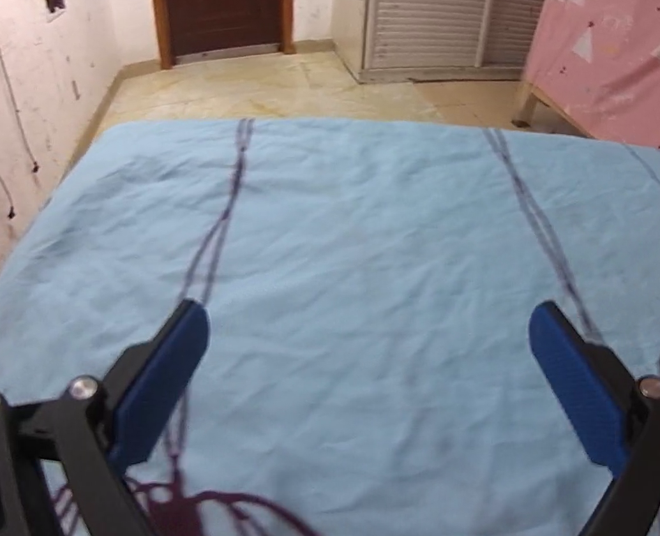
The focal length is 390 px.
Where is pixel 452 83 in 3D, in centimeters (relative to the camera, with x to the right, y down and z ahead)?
(72.5, -108.2, 206.8)

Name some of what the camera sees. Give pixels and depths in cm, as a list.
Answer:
- blue sheet (375, 257): 21.5 cm

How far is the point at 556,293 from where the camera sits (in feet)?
0.644

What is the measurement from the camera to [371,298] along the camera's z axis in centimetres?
19.7

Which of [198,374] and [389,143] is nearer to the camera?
[198,374]

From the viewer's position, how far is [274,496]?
0.133 metres

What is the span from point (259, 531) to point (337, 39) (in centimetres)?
259.4

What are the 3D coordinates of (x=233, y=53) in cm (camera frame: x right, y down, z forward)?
(-67.5, -138.1, 226.9)

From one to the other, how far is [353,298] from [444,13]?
7.152 feet

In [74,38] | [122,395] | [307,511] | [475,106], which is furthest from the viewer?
[475,106]

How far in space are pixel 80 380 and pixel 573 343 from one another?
117 millimetres

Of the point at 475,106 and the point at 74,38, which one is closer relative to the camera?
the point at 74,38

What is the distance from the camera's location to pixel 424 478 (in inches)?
5.42

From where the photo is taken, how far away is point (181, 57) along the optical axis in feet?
7.199

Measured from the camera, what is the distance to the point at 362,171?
0.864 feet

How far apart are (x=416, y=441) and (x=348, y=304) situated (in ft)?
0.247

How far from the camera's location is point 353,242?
0.727ft

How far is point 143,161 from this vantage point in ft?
0.850
